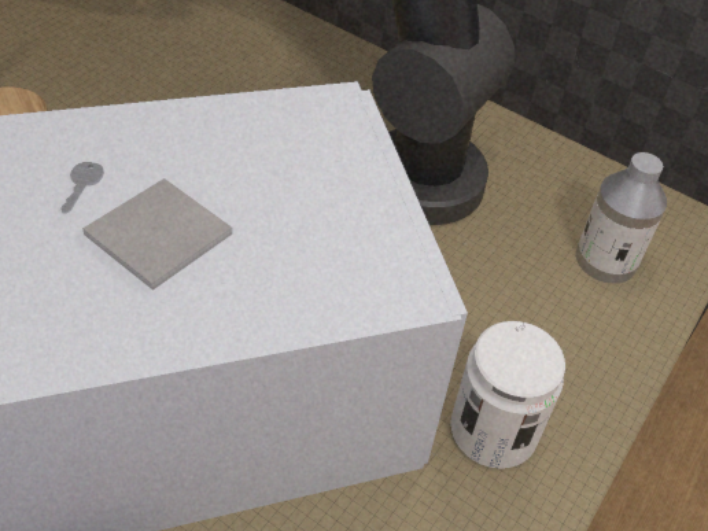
The estimated depth of the bottle at pixel <623, 221> from the camera is 79.2 centimetres.
Out of the surface at <605, 214> and the jar at pixel <506, 394>, closest to the camera is the jar at pixel <506, 394>.
Between the surface at <445, 410> and the tile at pixel <158, 232>, the one more in the foreground is the tile at pixel <158, 232>.
The estimated depth of the surface at <434, 342> from the camera is 56.7 centimetres.
Taking depth into account, the bottle at pixel <623, 221> and the jar at pixel <506, 394> are 25.7 centimetres apart.
